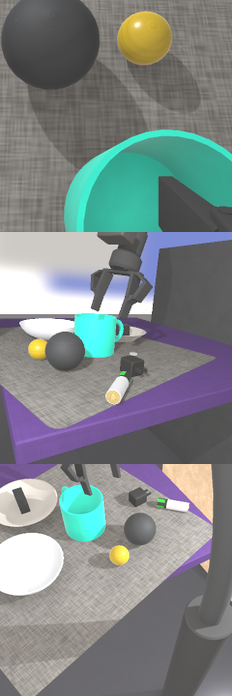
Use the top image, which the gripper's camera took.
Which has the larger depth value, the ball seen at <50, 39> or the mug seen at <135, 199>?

the mug

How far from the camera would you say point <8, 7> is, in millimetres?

232 millimetres

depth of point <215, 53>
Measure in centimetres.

26.5 centimetres

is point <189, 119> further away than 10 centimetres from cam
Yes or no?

yes

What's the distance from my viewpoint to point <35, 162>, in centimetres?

21.1 centimetres

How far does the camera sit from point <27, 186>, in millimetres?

207 millimetres

